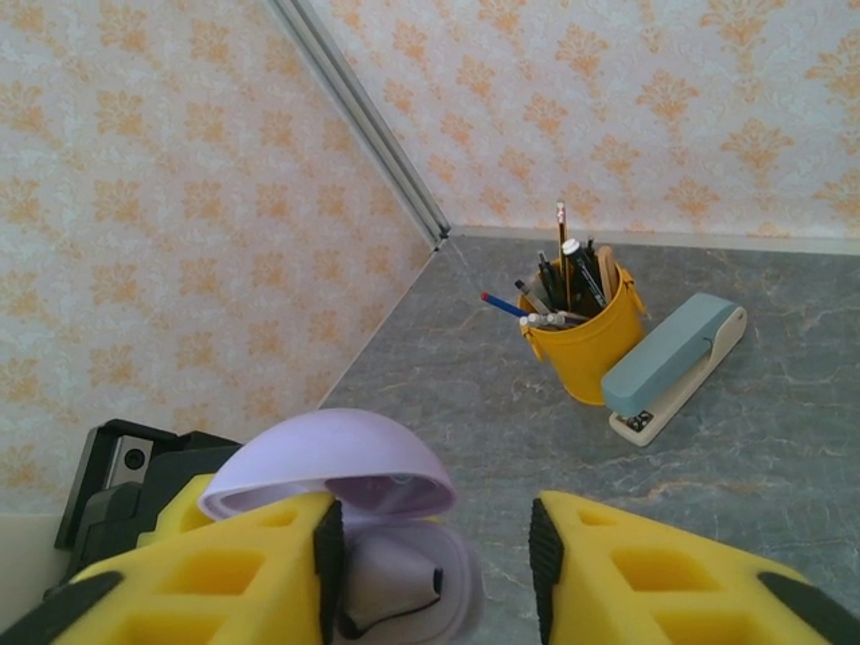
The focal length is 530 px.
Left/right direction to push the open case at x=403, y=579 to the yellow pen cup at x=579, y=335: right.
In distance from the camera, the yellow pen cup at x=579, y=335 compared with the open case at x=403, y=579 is farther.
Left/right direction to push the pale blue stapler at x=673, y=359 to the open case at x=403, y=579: left.
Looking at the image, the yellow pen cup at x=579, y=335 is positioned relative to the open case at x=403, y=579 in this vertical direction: up.
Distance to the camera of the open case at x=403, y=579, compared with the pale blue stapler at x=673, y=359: closer.
